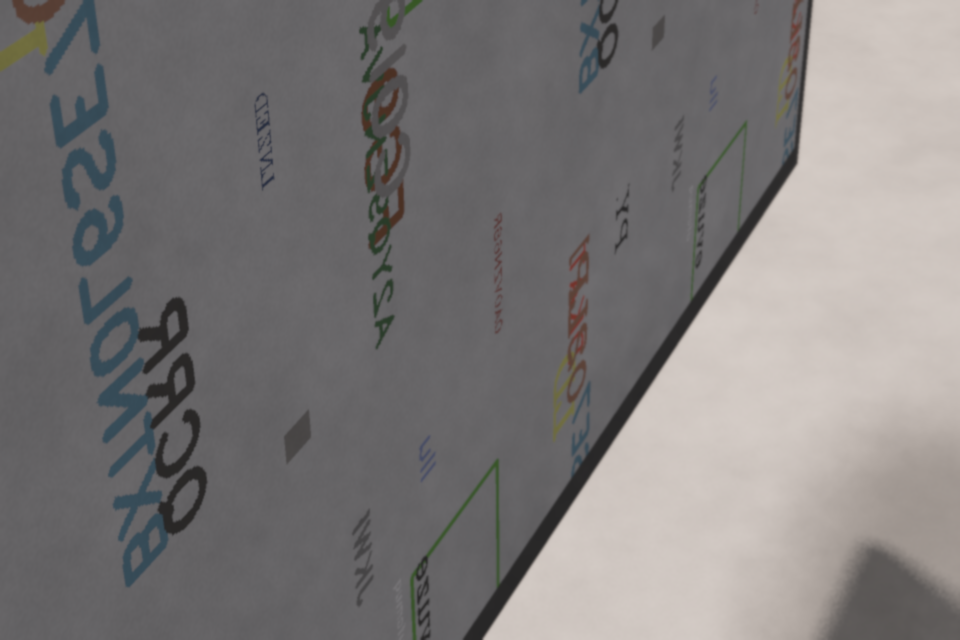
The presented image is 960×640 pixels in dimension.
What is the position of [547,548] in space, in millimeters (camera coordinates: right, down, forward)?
(25, 84, 682)

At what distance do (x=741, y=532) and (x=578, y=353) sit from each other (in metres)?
0.24

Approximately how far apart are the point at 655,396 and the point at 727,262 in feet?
0.58

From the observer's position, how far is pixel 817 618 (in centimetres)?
65.0

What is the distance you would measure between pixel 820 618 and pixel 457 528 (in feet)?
0.88

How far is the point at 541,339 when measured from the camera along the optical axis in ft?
1.45

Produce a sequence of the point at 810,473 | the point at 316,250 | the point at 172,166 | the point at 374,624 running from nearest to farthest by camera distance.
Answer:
1. the point at 172,166
2. the point at 316,250
3. the point at 374,624
4. the point at 810,473

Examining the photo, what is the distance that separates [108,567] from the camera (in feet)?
0.93

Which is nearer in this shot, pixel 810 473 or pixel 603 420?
pixel 603 420

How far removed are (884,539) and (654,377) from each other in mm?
183

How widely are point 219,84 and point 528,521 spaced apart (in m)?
0.21

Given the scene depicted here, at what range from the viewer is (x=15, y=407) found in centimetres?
25.1

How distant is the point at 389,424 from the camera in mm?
369

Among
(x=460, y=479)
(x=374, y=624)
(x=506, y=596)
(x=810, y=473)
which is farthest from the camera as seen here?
(x=810, y=473)

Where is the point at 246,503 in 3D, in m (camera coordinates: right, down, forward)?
(-0.040, 0.032, 0.320)

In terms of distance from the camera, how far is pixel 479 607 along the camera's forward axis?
1.461 ft

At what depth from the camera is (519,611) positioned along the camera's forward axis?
654 millimetres

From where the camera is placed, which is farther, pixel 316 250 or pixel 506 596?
pixel 506 596

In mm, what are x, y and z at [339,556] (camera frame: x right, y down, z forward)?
(-27, 46, 362)

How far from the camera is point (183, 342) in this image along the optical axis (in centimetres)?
28.8

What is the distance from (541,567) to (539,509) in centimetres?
20.7

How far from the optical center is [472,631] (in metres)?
0.45
